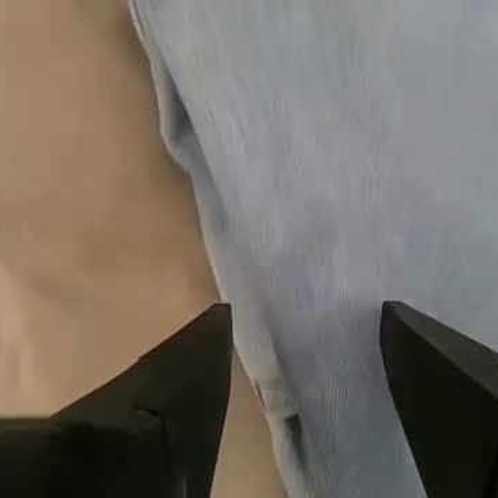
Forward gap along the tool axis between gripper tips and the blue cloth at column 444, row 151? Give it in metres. Ignoring sideways offset, the blue cloth is ahead of the fingertips along the tool axis by 0.033 m.
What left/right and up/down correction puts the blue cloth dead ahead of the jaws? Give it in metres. To center the blue cloth on the tool axis, the gripper moves 0.038 m to the right and 0.037 m up.
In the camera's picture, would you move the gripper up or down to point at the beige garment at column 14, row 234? To point straight at the beige garment, the robot's hand shifts in its camera picture up.
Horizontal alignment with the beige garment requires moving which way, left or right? For alignment with the beige garment, the direction of travel is left.
